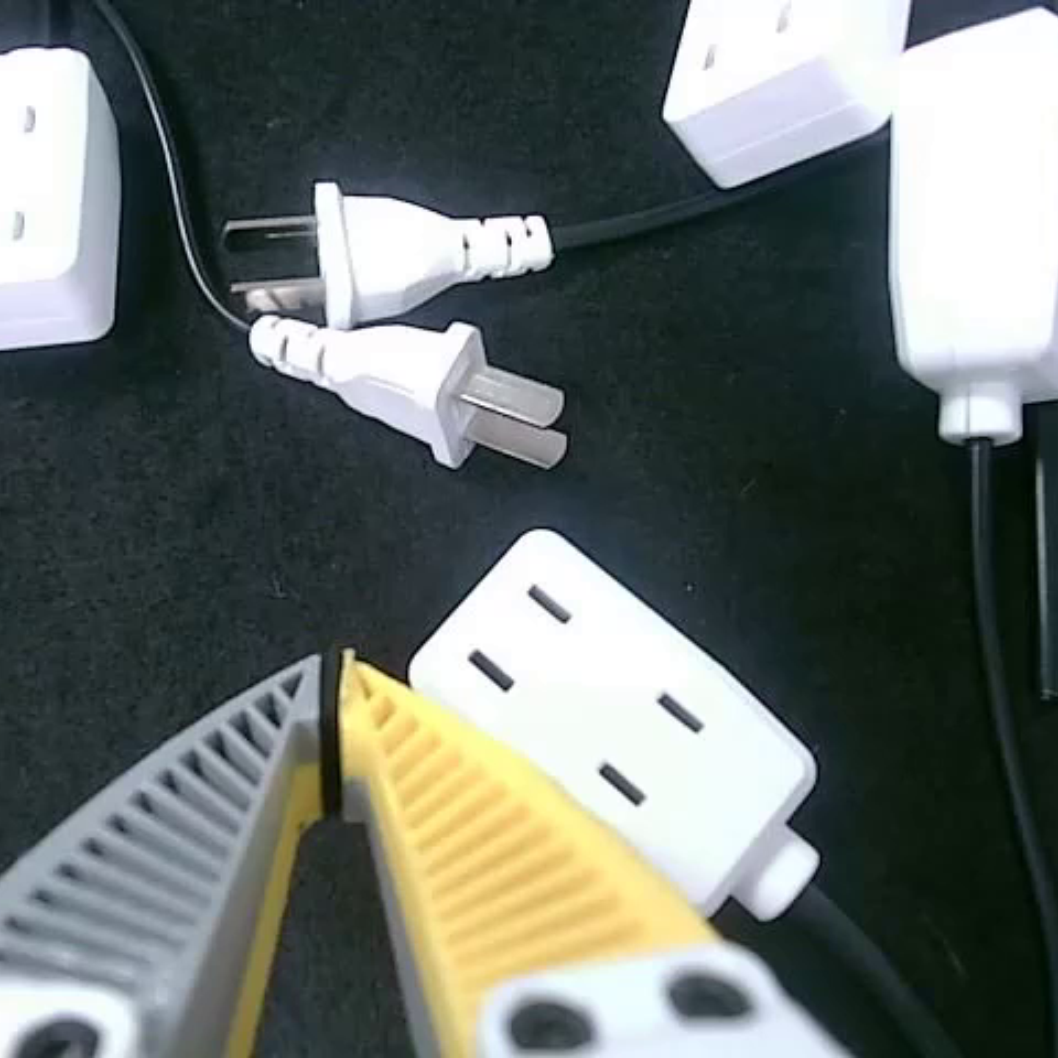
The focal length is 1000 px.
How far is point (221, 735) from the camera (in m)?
0.112
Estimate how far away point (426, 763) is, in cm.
10.9
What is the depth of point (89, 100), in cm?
16.3
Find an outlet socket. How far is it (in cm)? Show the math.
Pixel: (618, 741)
Edge pixels: (469, 595), (810, 873)
Apparent size = sqrt((810 - 469)^2 + (873 - 595)^2) = 440 px
Actual size ≈ 5.6 cm
Depth = focal length * actual size / apparent size = 1000 * 5.6 / 440 = 12.7 cm
